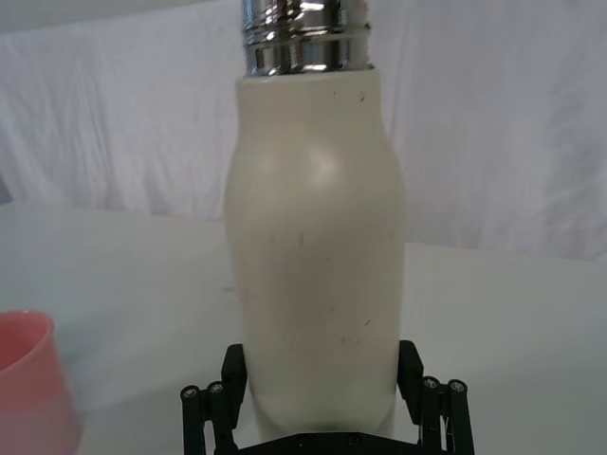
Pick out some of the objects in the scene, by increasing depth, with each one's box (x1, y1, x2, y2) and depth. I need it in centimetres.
- pink cup: [0, 311, 81, 455]; 19.6 cm
- white curtain: [0, 0, 607, 260]; 44.3 cm

